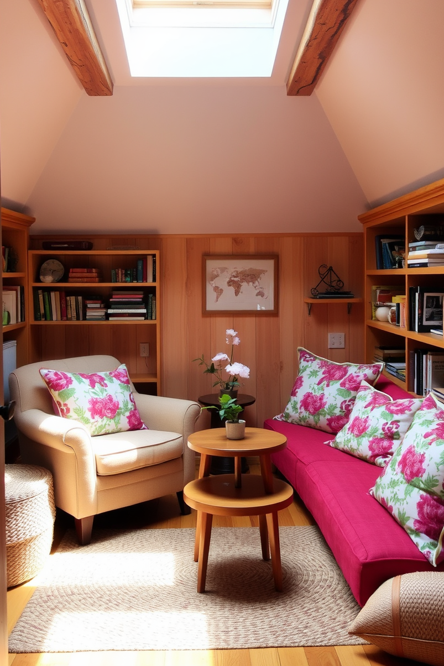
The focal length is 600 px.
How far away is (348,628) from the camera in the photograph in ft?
7.45

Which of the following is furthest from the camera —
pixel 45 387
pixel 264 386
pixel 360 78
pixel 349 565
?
pixel 264 386

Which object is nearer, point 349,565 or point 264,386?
point 349,565

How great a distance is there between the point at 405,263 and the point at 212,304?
1.55 meters

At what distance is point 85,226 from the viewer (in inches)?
174

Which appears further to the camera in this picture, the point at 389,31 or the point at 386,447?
the point at 386,447

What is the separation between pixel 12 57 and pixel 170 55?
1.02 m

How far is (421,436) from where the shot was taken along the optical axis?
246 centimetres

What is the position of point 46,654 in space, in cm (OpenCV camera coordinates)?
(-65, 118, 226)

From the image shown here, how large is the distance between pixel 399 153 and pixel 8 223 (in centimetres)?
246

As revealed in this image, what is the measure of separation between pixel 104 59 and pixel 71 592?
8.54 feet

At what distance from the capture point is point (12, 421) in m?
4.02

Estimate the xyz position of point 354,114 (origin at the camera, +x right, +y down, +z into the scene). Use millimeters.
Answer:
(752, -1241, 3354)

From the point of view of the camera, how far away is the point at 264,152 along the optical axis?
3.90 meters

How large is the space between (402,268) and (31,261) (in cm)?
251

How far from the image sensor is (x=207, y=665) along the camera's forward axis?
2.19 metres

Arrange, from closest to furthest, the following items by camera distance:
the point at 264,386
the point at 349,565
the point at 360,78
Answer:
the point at 349,565 → the point at 360,78 → the point at 264,386

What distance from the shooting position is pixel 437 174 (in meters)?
3.04

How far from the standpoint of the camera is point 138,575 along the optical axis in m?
2.83

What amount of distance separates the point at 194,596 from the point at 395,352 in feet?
7.03

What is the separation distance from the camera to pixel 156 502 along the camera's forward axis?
12.5 ft

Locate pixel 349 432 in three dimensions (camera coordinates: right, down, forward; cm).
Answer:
(69, 53, 328)
